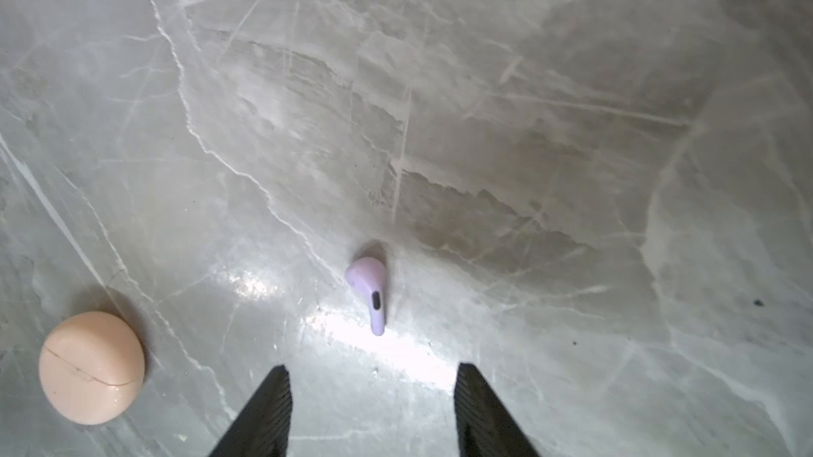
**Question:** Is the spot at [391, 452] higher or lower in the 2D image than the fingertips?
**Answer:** Lower.

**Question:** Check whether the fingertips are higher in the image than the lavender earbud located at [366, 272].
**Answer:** No.

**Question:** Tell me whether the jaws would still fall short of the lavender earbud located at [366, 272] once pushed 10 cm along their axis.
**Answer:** No.

